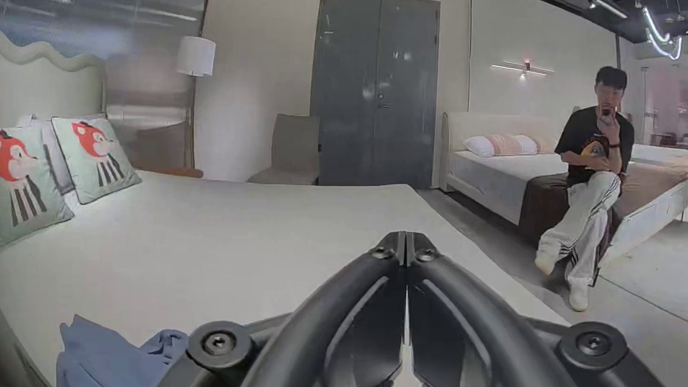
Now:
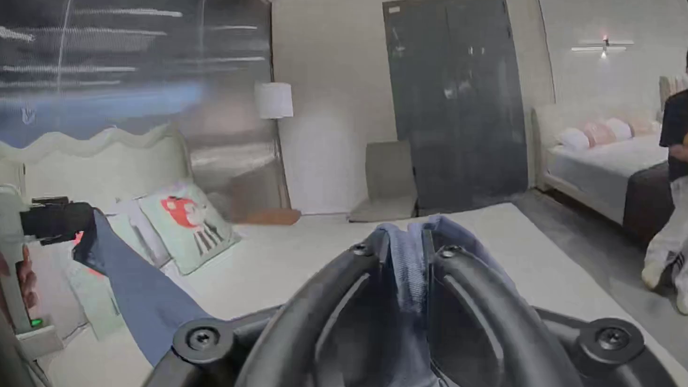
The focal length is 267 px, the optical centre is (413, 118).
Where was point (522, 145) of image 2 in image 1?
[429, 146]
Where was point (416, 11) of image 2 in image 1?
[353, 0]
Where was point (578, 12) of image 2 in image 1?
[506, 34]
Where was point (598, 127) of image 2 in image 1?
[505, 139]
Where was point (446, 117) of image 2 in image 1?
[360, 107]
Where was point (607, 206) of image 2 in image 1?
[505, 207]
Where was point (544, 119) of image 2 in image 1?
[454, 124]
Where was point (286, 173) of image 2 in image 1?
[195, 136]
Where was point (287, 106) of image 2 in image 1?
[208, 65]
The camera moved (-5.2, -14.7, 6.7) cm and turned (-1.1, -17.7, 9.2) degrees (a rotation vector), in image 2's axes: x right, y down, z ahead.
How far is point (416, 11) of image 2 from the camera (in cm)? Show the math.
Match in image 1: (353, 0)
Lens distortion: too large to triangulate
Depth by eye ≈ 284.8 cm
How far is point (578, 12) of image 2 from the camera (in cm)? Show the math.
Match in image 1: (506, 34)
Lens distortion: too large to triangulate
Depth by eye ≈ 282.5 cm
